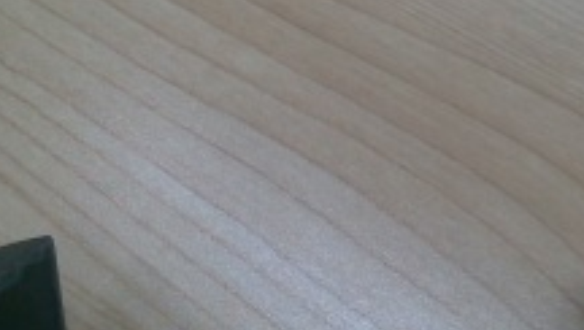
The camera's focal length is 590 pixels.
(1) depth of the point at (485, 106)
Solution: The point at (485, 106) sits about 0.121 metres away.
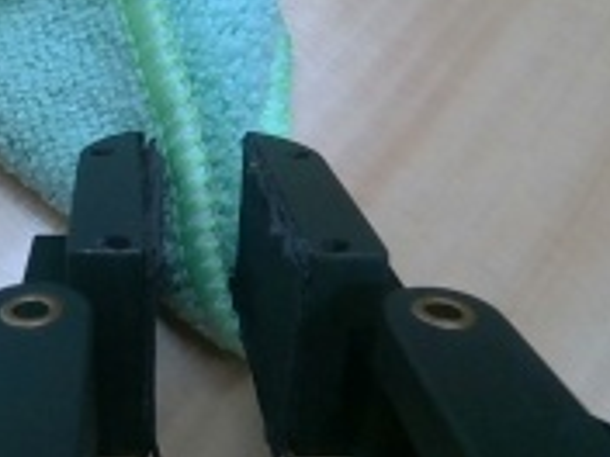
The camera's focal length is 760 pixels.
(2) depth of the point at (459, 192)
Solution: The point at (459, 192) sits about 0.130 metres away.
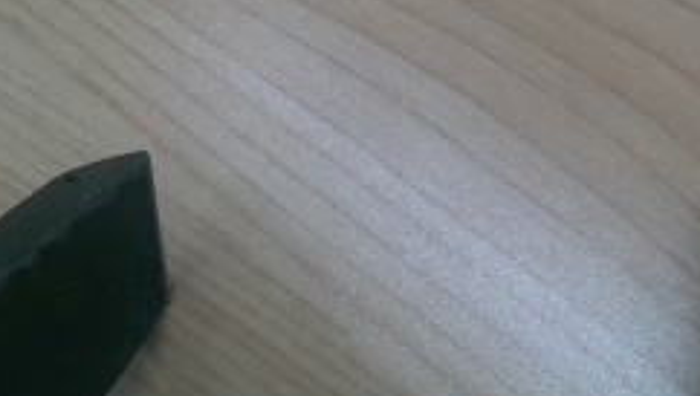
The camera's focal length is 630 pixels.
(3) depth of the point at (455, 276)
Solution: The point at (455, 276) sits about 0.099 metres away.
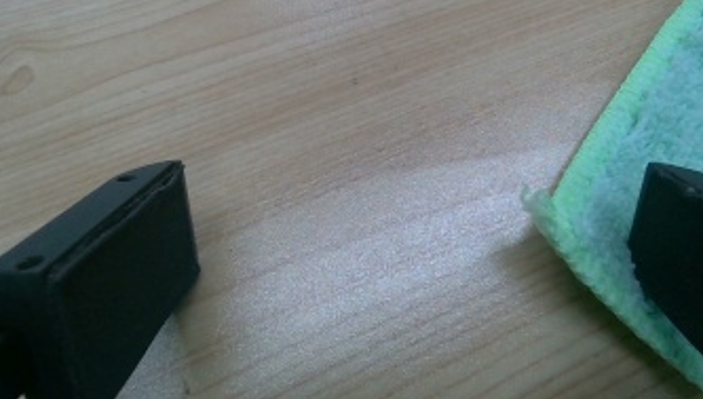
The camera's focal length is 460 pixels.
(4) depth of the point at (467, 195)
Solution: The point at (467, 195) sits about 0.102 metres away.
